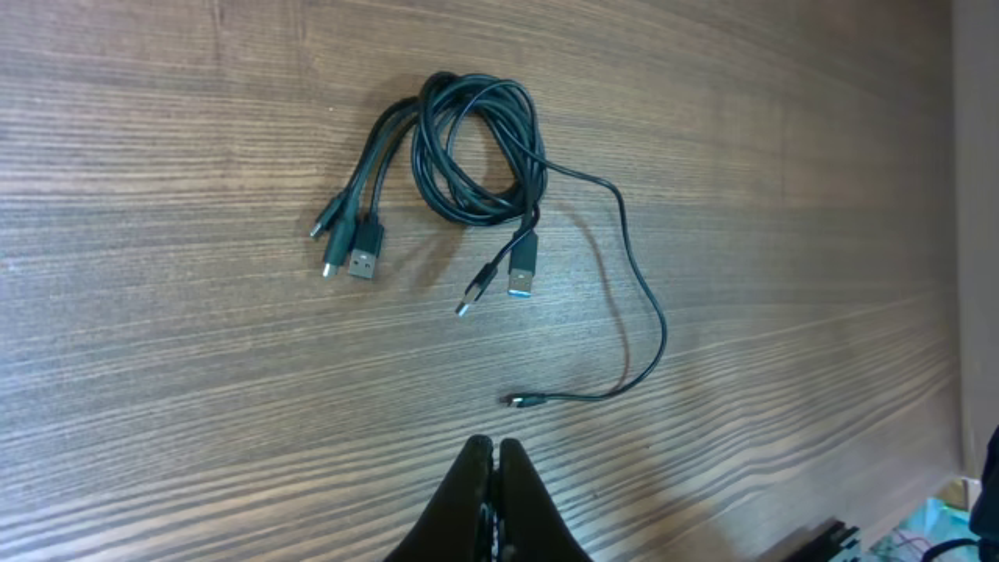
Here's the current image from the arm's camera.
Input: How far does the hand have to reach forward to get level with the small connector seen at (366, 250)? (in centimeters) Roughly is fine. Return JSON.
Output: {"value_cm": 17}
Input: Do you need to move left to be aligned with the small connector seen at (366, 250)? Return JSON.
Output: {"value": true}
